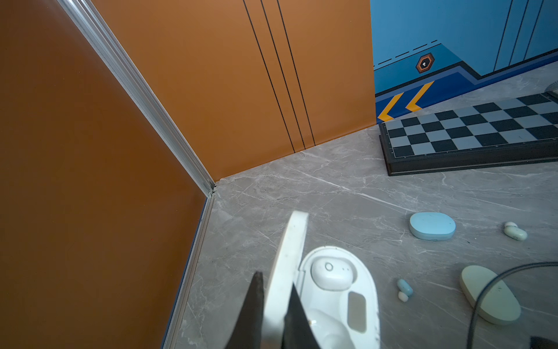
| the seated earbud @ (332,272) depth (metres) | 0.10 |
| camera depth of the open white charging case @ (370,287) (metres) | 0.10 |
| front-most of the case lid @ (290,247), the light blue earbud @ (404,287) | case lid |
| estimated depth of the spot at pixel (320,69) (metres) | 0.54 |
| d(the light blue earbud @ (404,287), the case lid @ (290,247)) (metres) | 0.30 |
